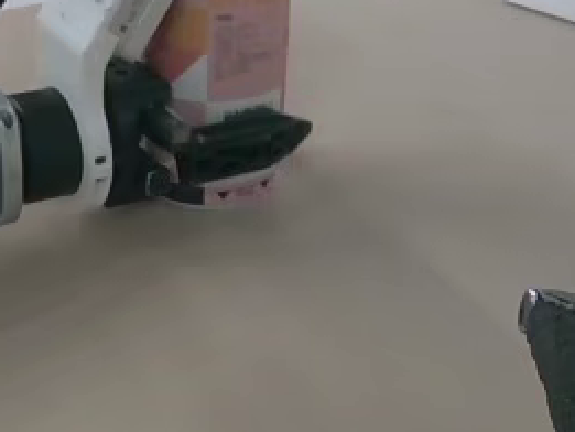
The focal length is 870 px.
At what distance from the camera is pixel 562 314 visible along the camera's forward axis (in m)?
0.099

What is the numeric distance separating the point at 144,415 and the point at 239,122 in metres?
0.160

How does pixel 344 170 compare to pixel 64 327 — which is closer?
pixel 64 327

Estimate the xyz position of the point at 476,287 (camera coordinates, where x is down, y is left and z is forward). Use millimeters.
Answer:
(31, -79, 389)

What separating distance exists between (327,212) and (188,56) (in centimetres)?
10.4

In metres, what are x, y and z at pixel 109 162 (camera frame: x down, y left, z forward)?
(-0.025, 0.082, 0.390)

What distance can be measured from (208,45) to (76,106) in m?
0.065

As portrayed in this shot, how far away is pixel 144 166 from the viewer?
0.412 m

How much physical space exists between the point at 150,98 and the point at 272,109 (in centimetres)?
6.2

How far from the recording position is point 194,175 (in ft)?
1.337

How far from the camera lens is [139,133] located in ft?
1.320

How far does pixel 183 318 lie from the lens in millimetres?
356

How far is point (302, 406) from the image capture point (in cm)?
31.7

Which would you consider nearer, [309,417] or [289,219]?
[309,417]

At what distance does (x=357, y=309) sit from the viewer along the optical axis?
369 mm

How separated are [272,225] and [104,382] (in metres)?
0.132

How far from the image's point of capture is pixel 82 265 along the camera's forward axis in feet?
1.255

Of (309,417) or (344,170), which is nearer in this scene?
(309,417)

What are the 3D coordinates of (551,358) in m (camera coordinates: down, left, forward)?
(0.016, -0.029, 0.102)

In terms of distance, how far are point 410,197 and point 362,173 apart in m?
0.032

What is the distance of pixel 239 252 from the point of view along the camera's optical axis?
0.400 m
